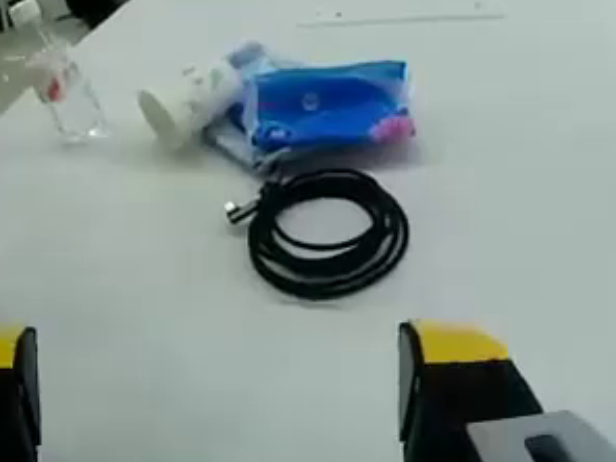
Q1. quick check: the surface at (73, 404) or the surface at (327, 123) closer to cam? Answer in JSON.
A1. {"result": "surface at (73, 404)"}

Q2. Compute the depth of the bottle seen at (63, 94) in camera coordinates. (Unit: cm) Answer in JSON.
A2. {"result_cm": 39.3}

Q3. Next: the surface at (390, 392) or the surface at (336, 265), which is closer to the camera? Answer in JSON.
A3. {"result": "surface at (390, 392)"}

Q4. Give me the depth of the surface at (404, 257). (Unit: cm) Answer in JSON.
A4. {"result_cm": 28.6}

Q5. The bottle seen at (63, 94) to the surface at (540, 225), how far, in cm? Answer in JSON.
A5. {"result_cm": 45.6}

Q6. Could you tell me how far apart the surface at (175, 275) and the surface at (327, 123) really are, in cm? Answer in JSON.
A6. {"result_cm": 16.6}

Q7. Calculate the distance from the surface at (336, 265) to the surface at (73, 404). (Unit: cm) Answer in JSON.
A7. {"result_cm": 19.1}

